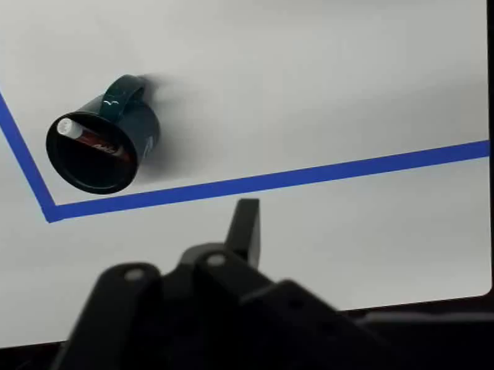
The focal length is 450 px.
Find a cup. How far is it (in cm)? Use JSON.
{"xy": [115, 115], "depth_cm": 50.0}
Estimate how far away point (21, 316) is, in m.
0.775
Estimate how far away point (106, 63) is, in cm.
55.8
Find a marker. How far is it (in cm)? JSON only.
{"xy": [71, 130], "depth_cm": 48.7}
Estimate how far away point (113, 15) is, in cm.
53.0
